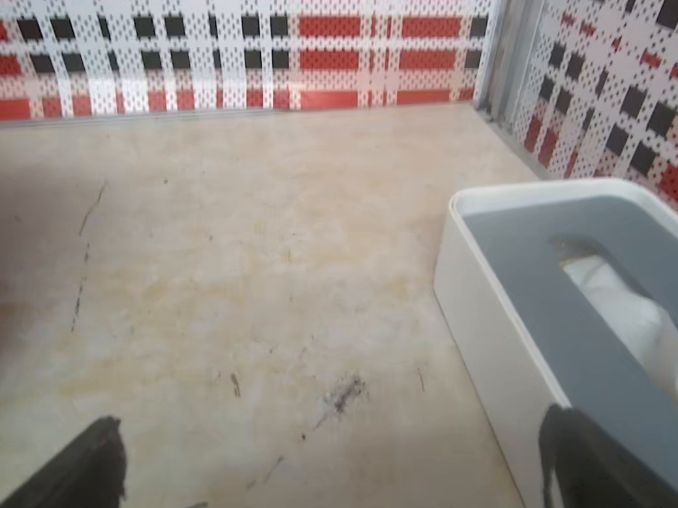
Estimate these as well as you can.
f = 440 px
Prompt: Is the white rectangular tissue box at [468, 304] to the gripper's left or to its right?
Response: Right

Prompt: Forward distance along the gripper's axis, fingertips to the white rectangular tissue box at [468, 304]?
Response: 12.1 cm

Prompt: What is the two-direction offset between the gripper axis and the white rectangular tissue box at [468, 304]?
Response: 7.2 cm right; 5.8 cm down

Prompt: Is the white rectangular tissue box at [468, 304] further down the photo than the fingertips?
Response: No

